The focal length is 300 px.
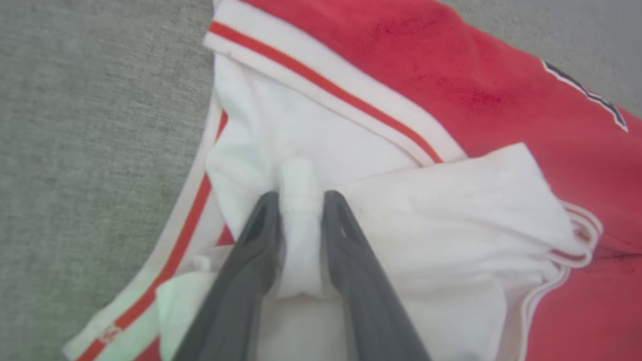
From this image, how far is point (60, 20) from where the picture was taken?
91 mm

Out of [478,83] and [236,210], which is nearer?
[236,210]

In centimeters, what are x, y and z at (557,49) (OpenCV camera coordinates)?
(14.1, -7.9, 17.7)

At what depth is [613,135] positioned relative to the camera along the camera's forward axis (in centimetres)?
15.0

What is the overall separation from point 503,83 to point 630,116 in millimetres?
99

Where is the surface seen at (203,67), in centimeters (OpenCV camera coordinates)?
(-4.2, -4.0, 10.5)

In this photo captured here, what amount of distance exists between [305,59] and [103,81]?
68mm

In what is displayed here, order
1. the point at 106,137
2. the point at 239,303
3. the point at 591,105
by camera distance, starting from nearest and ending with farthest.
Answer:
the point at 239,303, the point at 106,137, the point at 591,105

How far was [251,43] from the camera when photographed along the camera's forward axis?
105 millimetres

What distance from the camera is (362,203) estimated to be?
0.106 m

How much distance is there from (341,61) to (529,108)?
94 mm

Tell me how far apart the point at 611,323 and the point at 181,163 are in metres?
0.211

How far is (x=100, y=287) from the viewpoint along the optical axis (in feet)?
0.281

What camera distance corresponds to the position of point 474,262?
0.105 meters

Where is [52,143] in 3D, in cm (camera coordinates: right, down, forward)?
(-8.0, -1.1, 8.5)

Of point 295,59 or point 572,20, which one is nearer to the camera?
point 295,59

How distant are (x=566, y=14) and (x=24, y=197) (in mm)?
291

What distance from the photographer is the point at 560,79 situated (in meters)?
0.145

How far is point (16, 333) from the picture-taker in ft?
0.254

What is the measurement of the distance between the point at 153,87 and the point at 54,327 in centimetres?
7.8

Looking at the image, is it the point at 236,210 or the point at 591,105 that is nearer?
the point at 236,210

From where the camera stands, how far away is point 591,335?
5.53 inches

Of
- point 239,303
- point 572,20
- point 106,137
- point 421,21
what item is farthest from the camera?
point 572,20
